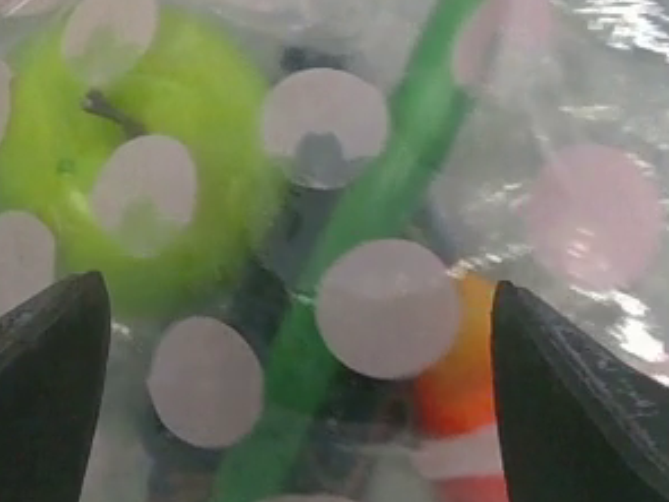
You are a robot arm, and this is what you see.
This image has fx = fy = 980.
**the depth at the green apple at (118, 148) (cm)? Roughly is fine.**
about 22 cm

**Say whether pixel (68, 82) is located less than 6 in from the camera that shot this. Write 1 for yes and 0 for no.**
0

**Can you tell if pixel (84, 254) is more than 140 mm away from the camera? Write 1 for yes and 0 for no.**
1

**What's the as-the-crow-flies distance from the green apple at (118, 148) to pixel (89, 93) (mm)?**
about 16 mm

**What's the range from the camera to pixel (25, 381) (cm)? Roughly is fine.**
about 11 cm

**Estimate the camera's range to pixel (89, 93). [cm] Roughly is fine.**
about 22 cm

